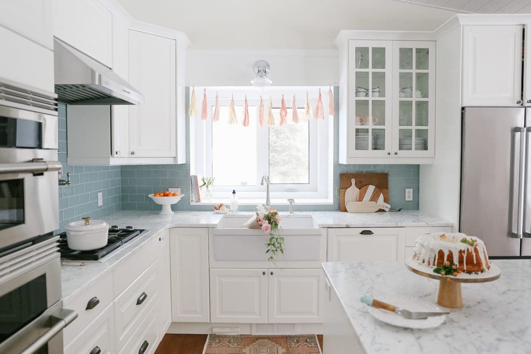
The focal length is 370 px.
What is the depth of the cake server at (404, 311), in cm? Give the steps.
Edges: (361, 297), (447, 314)
Real size ~ 27.9 cm
Size in the image = sqrt((447 - 361)**2 + (314 - 297)**2) = 88 px
Distance from the camera = focal length * real size / size in the image = 370 * 27.9 / 88 = 117.3 cm
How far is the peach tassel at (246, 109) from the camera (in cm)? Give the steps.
Edges: (245, 95), (245, 126)
Real size ~ 29.8 cm
Size in the image = 126 - 95 = 31 px
Distance from the camera = focal length * real size / size in the image = 370 * 29.8 / 31 = 355.7 cm
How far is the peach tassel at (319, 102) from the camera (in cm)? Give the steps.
Edges: (319, 88), (319, 119)
Real size ~ 28.1 cm
Size in the image = 119 - 88 = 31 px
Distance from the camera = focal length * real size / size in the image = 370 * 28.1 / 31 = 335.4 cm
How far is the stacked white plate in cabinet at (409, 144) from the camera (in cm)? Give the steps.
Edges: (398, 144), (426, 144)
Real size ~ 23.2 cm
Size in the image = 426 - 398 = 28 px
Distance from the camera = focal length * real size / size in the image = 370 * 23.2 / 28 = 306.6 cm
